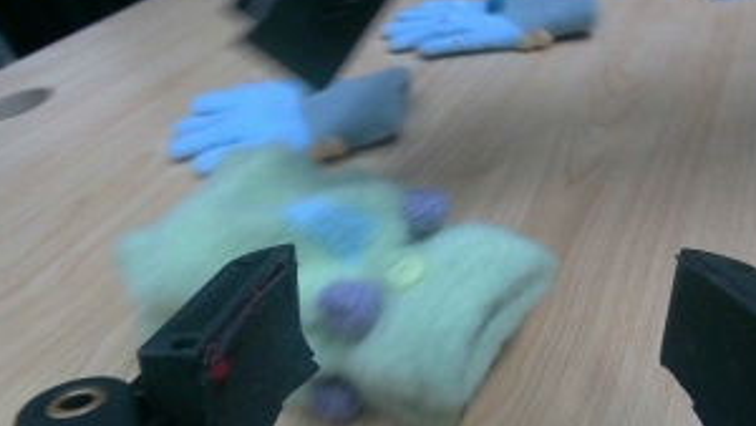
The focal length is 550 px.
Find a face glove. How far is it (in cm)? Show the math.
Location: (510, 21)
Endpoints: (383, 32), (597, 12)
Size in pixels = sqrt((597 - 383)**2 + (32 - 12)**2) = 215 px
True size ~ 13.2 cm
Distance = focal length * true size / size in pixels = 550 * 13.2 / 215 = 33.8 cm
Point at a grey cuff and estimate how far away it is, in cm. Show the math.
Location: (558, 11)
Endpoints: (511, 18), (595, 6)
Size in pixels = sqrt((595 - 511)**2 + (18 - 6)**2) = 85 px
True size ~ 4.9 cm
Distance = focal length * true size / size in pixels = 550 * 4.9 / 85 = 31.7 cm
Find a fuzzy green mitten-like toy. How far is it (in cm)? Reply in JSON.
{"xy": [419, 288], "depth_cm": 15.1}
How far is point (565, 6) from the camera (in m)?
0.321
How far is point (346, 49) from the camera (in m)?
0.139
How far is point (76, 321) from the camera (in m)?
0.201
